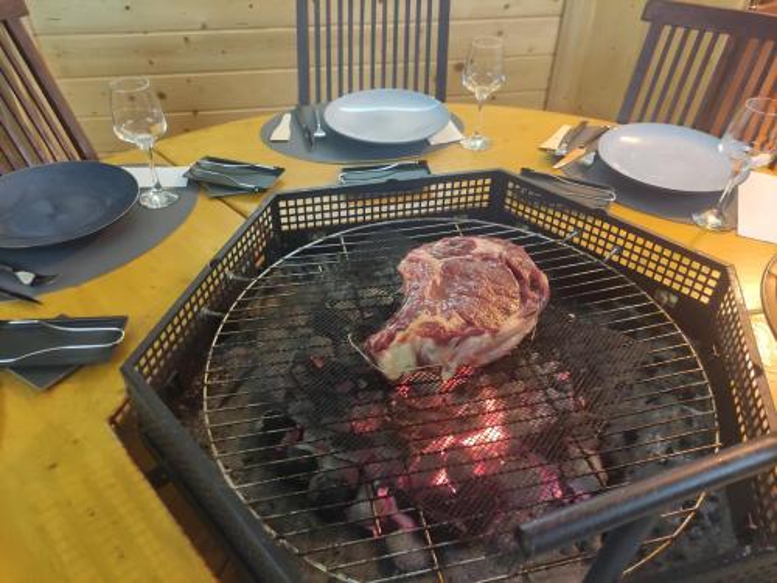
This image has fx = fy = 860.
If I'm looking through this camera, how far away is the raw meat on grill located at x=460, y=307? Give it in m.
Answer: 1.15 metres
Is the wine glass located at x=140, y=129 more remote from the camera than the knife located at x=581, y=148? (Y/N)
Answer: N
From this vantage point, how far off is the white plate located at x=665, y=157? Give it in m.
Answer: 1.52 metres
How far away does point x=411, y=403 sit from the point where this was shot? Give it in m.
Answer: 1.14 metres
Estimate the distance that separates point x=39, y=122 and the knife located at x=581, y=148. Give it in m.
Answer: 1.01 metres
